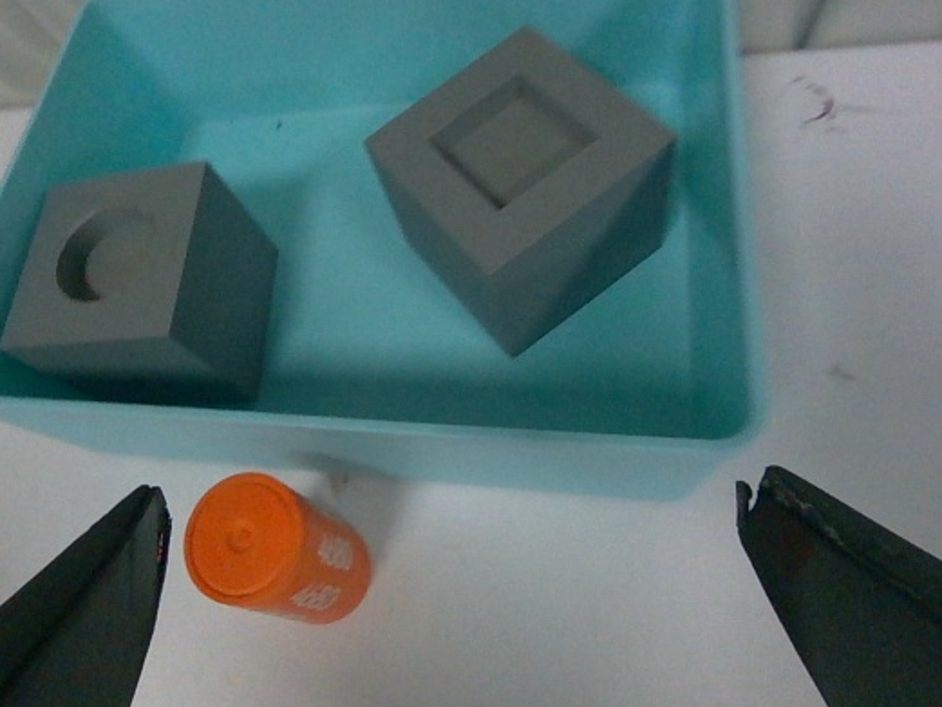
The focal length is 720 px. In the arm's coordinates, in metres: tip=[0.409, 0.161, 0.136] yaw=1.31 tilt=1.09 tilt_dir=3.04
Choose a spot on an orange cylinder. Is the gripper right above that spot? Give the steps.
Orange cylinder: at (261, 548)
Going straight down, the gripper lands at: (550, 665)
Gap right in the picture ≈ -0.087 m
Gap up in the picture ≈ 0.031 m
Picture right, in the arm's axes = (cos(yaw), sin(yaw)) = (cos(1.31), sin(1.31)) = (0.258, 0.966)
Picture up, in the arm's axes = (-sin(yaw), cos(yaw)) = (-0.966, 0.258)
Move = gap right × picture right + gap up × picture up = -0.087 × (0.258, 0.966) + 0.031 × (-0.966, 0.258) = (-0.052, -0.076) m
New position = tip + move = (0.409, 0.161) + (-0.052, -0.076) = (0.357, 0.085) m
Distance to move = √((-0.052)² + (-0.076)²) = 0.092 m
Lined up (within 0.02 m)? 0.092 ≥ 0.02, so no
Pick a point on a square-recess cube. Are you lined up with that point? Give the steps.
Square-recess cube: at (525, 172)
Going straight down, the gripper lands at: (550, 665)
Gap right in the picture ≈ 0.018 m (measured parallel to the ground, though from here the point appears left of the landing spot)
Gap up in the picture ≈ 0.173 m
Picture right, in the arm's axes = (cos(yaw), sin(yaw)) = (cos(1.31), sin(1.31)) = (0.258, 0.966)
Picture up, in the arm's axes = (-sin(yaw), cos(yaw)) = (-0.966, 0.258)
Move = gap right × picture right + gap up × picture up = 0.018 × (0.258, 0.966) + 0.173 × (-0.966, 0.258) = (-0.162, 0.062) m
New position = tip + move = (0.409, 0.161) + (-0.162, 0.062) = (0.247, 0.223) m
Distance to move = √((-0.162)² + 0.062²) = 0.173 m
Lined up (within 0.02 m)? 0.173 ≥ 0.02, so no
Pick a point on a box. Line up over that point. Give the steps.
Box: at (261, 69)
Going straight down, the gripper lands at: (550, 665)
Gap right in the picture ≈ -0.123 m
Gap up in the picture ≈ 0.314 m
Picture right, in the arm's axes = (cos(yaw), sin(yaw)) = (cos(1.31), sin(1.31)) = (0.258, 0.966)
Picture up, in the arm's axes = (-sin(yaw), cos(yaw)) = (-0.966, 0.258)
Move = gap right × picture right + gap up × picture up = -0.123 × (0.258, 0.966) + 0.314 × (-0.966, 0.258) = (-0.335, -0.038) m
New position = tip + move = (0.409, 0.161) + (-0.335, -0.038) = (0.074, 0.123) m
Distance to move = √((-0.335)² + (-0.038)²) = 0.337 m
Lined up to begin with (within 0.02 m)? 0.337 ≥ 0.02, so no
